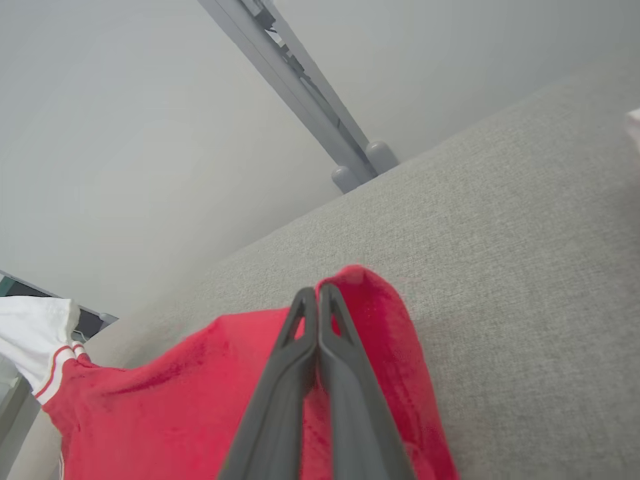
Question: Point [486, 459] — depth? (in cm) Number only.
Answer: 12.2

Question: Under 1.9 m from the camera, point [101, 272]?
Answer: Yep.

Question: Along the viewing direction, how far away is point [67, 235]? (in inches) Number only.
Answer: 31.7

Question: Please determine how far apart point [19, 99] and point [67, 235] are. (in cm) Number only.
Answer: 36.0

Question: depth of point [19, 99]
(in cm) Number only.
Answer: 55.6

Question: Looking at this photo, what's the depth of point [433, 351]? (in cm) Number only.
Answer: 16.2

